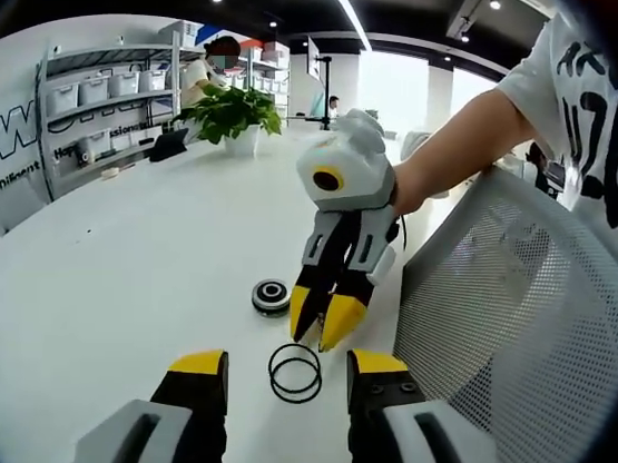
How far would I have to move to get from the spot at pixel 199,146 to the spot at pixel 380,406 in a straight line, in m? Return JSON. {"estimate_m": 1.419}
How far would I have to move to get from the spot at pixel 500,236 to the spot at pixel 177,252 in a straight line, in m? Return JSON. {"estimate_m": 0.426}
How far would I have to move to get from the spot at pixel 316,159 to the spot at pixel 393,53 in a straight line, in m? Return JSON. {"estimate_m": 5.321}
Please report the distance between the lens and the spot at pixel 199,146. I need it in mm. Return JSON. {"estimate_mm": 1194}
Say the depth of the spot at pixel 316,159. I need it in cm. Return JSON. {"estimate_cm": 19.1}
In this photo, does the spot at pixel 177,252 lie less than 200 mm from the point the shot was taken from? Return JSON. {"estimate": false}
